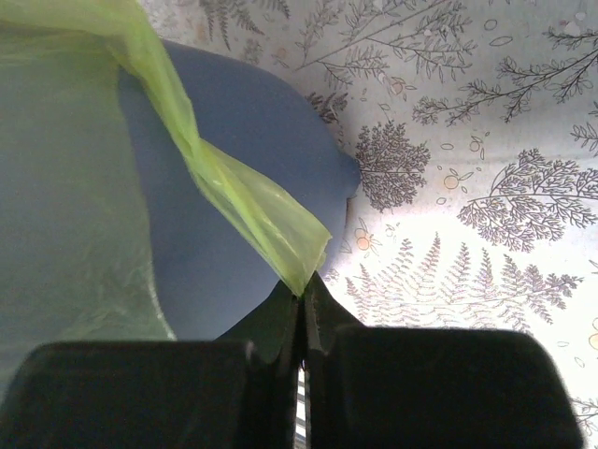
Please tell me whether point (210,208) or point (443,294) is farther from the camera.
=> Point (443,294).
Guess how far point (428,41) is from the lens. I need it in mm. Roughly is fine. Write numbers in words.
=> Two hundred twenty-five millimetres.
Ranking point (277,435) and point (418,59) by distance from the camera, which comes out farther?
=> Point (418,59).
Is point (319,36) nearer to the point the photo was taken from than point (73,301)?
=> No.
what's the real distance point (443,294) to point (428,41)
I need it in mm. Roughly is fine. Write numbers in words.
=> One hundred sixty-eight millimetres.
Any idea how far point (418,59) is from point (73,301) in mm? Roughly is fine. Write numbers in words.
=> Two hundred thirty millimetres.
